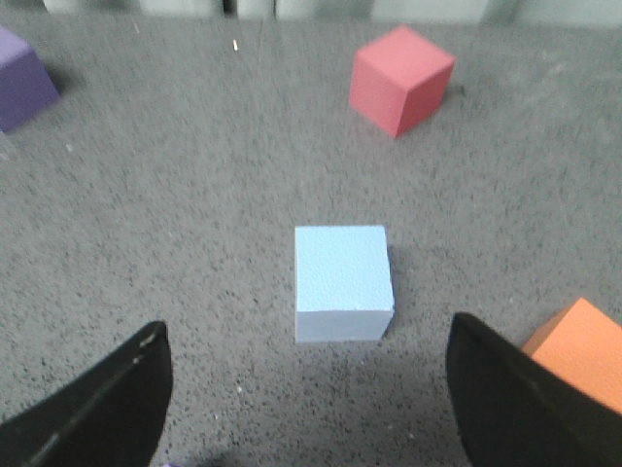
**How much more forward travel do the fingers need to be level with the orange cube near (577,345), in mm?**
Roughly 134 mm ahead of the tips.

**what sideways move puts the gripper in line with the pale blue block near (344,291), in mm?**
Roughly 18 mm to the right for the pale blue block near (344,291).

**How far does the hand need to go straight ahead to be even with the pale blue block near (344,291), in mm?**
158 mm from the fingertips.

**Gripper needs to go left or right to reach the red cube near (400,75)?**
Right, I think.

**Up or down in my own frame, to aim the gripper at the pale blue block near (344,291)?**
To aim directly at the pale blue block near (344,291), the end effector must shift, in its own frame, down.

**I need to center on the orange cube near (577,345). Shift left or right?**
Right!

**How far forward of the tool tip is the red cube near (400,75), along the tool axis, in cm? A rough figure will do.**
31 cm or so.

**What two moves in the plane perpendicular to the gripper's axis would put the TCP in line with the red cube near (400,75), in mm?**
Aligning the claw with the red cube near (400,75) in gripper coordinates takes 71 mm to the right and 45 mm up.

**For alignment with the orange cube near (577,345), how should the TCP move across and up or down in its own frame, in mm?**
To center the orange cube near (577,345) on the tool axis, the gripper moves 148 mm to the right and 90 mm down.

